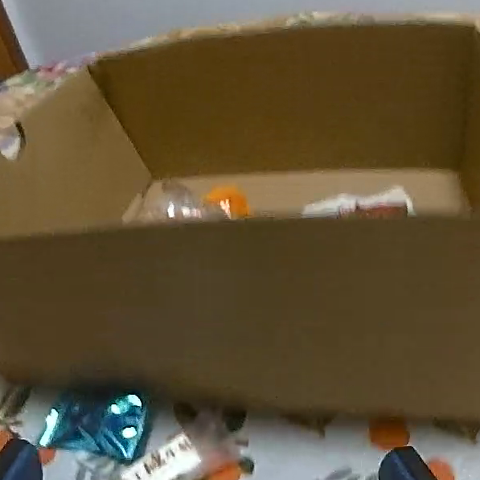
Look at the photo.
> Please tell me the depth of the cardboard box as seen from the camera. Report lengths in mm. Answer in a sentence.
I'd say 163 millimetres.
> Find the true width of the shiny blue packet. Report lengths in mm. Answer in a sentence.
It's about 33 millimetres across.
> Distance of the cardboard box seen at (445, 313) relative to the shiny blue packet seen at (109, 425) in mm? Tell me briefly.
About 170 millimetres, straight-line.
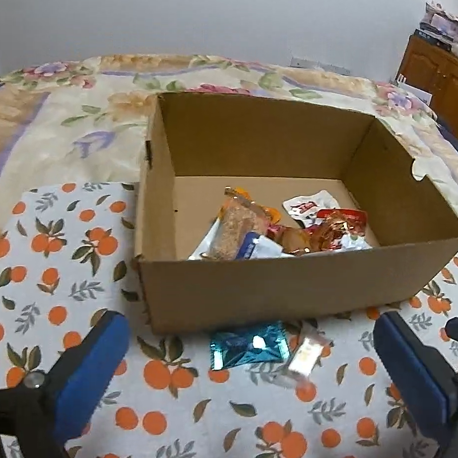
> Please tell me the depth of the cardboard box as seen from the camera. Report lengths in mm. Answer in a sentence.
I'd say 418 millimetres.
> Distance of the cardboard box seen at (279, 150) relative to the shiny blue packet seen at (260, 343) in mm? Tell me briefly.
About 266 millimetres, straight-line.
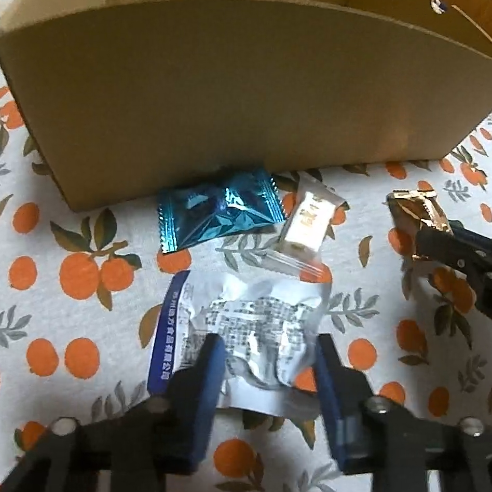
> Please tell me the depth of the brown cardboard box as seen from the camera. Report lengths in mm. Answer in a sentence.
I'd say 91 millimetres.
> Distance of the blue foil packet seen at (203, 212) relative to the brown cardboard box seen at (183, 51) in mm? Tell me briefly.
About 93 millimetres, straight-line.
